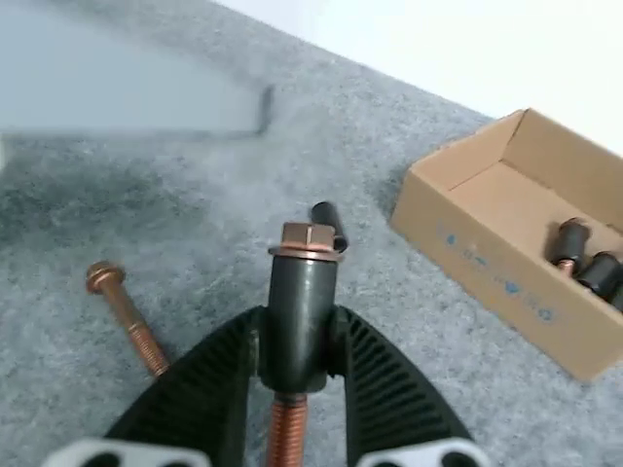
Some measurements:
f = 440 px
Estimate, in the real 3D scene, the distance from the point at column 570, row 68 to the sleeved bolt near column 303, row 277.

About 379 millimetres.

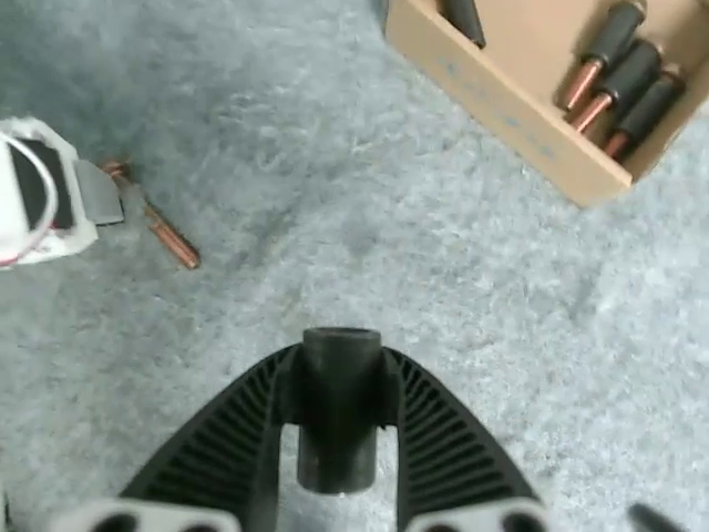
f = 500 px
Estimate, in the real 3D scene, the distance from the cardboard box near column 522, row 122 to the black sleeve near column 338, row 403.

About 198 millimetres.

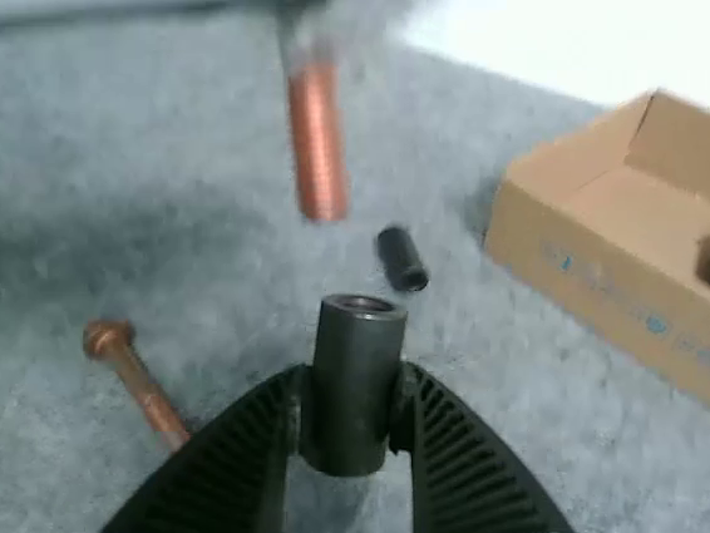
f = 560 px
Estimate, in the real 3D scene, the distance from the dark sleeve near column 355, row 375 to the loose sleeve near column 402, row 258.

About 154 millimetres.

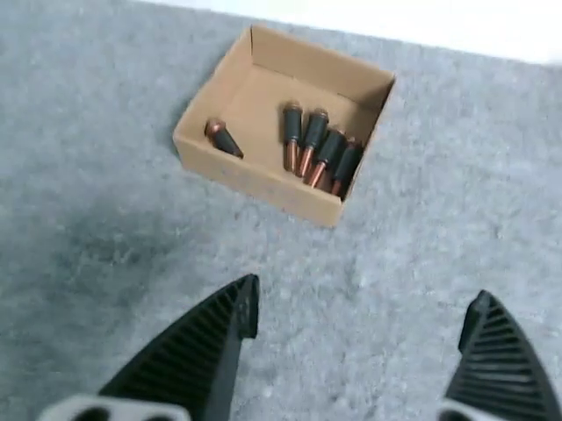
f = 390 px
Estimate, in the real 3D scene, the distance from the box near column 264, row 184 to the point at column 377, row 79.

About 159 millimetres.

